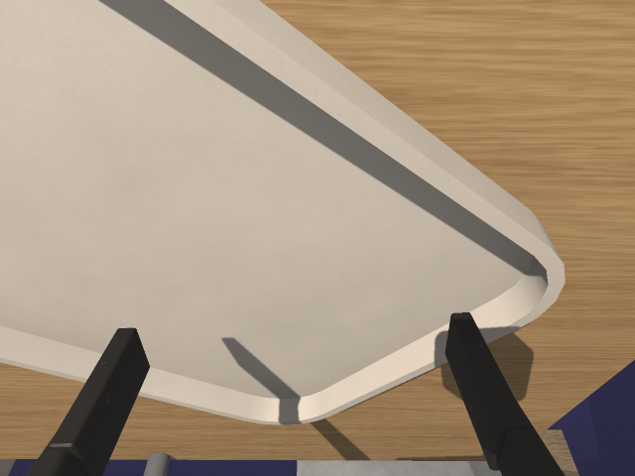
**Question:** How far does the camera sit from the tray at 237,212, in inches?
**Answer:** 5.2 inches

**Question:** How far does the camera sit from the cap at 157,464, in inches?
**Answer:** 13.1 inches

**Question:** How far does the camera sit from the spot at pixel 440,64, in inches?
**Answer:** 3.9 inches

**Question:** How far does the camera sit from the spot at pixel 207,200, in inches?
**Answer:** 5.0 inches

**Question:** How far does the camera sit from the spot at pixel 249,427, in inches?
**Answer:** 11.5 inches

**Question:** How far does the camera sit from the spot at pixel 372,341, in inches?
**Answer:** 7.6 inches

